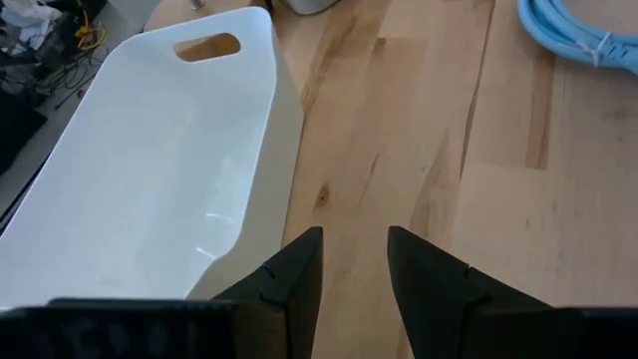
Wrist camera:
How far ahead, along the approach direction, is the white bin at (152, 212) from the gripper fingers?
13.6 centimeters
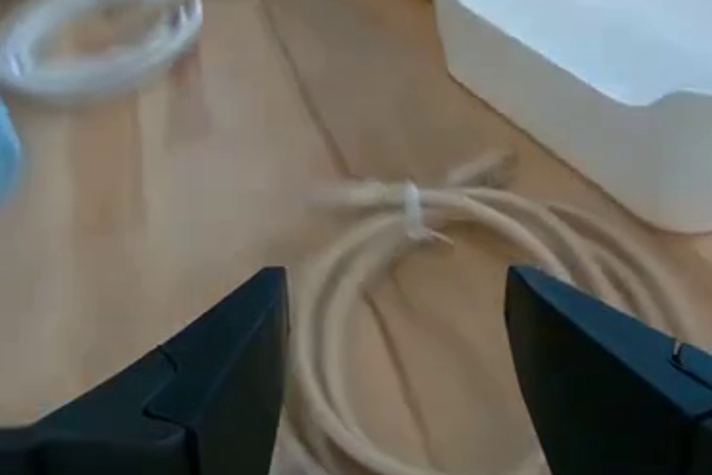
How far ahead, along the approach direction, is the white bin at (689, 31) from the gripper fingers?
25.8 centimeters
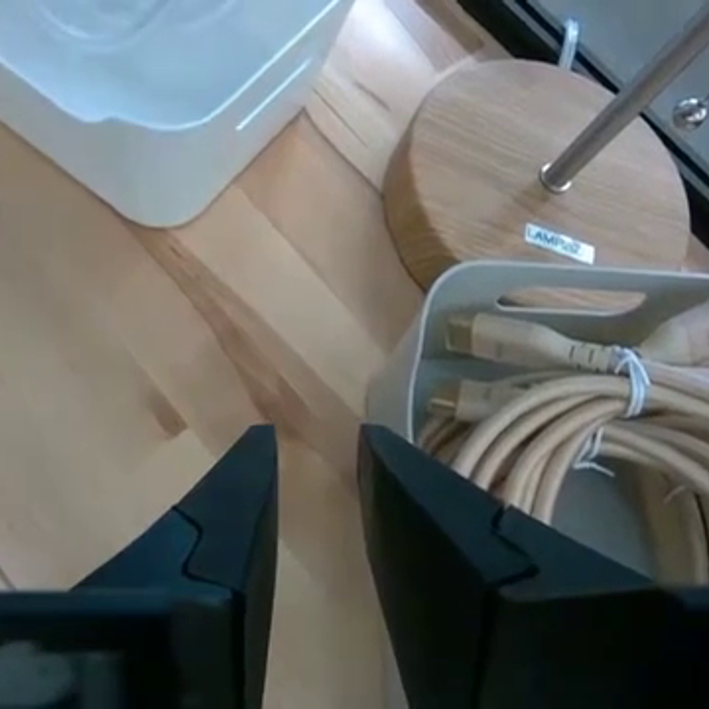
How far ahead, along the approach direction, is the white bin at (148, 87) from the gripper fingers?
23.9 centimeters
